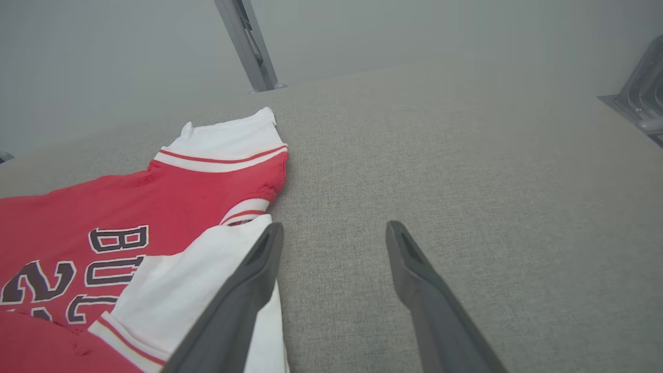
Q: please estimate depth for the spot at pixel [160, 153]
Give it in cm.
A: around 26.6 cm
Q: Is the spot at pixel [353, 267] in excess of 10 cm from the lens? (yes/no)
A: yes
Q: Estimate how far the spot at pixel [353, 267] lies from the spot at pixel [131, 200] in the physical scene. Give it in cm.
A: around 23.2 cm
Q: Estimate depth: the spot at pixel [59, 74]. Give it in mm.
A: around 613 mm
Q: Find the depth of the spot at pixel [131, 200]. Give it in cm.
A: around 25.0 cm
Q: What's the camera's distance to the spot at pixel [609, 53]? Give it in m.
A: around 0.560 m
